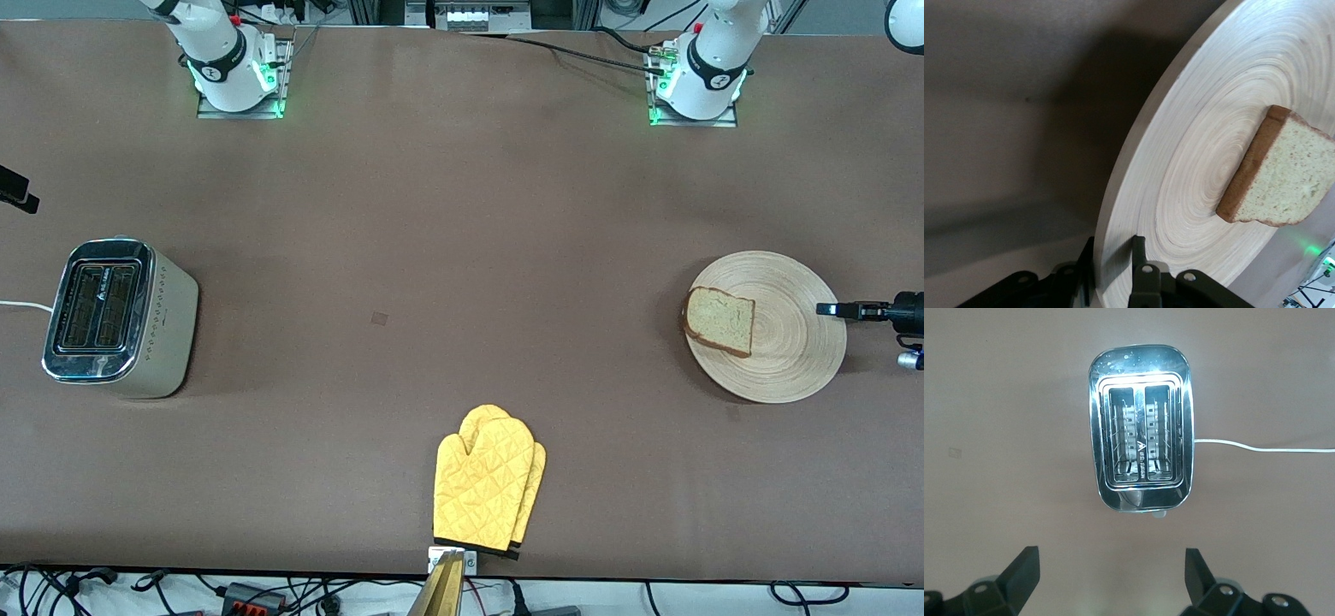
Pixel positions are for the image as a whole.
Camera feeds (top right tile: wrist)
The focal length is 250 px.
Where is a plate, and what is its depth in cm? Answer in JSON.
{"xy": [1194, 192], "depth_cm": 18.8}
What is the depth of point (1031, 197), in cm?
14.1
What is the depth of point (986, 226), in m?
0.134
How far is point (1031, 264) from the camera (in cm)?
16.3
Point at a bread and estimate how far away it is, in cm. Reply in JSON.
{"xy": [1280, 173], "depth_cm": 22.0}
